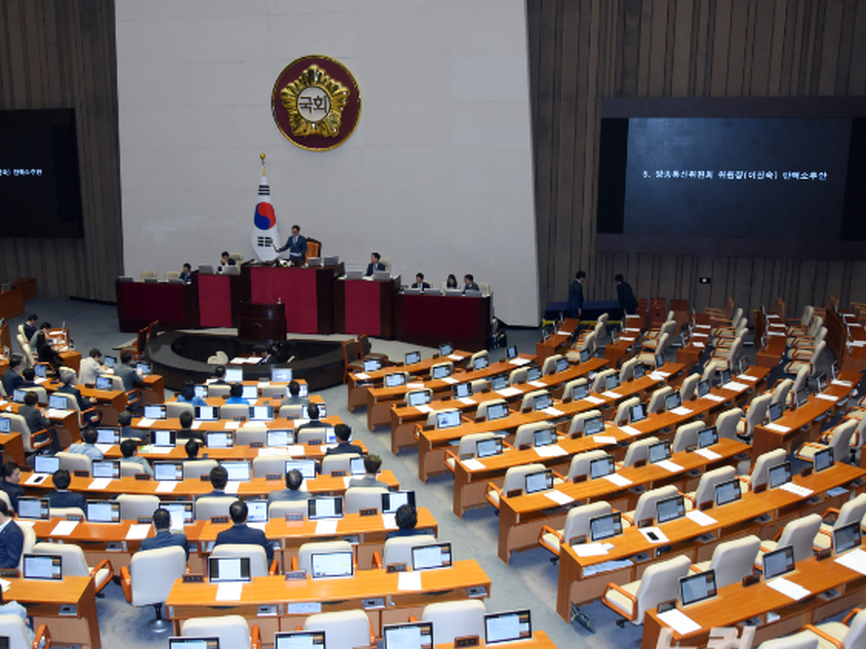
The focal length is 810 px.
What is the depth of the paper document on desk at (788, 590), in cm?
621.1
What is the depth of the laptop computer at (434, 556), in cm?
641.8
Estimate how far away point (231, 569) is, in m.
6.352
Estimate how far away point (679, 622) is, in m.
5.809
